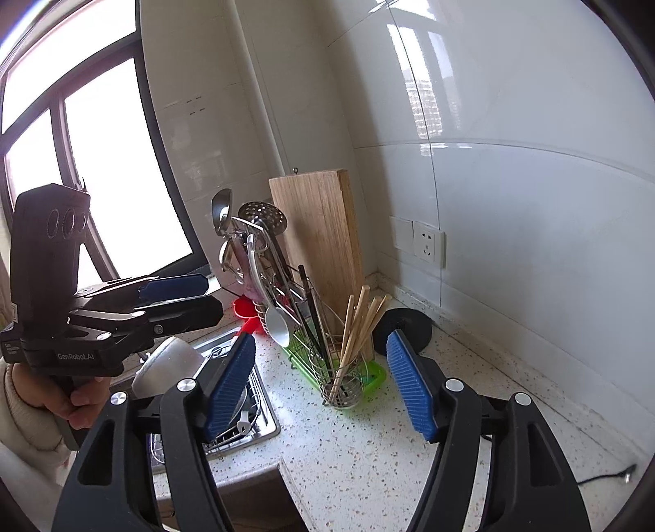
The real-world distance between the spot at (219, 265) and the spot at (341, 316) is approximately 47cm.
The depth at the spot at (219, 265) is 73cm.
Along the camera's viewing axis, the spot at (134, 361) is 65cm out.
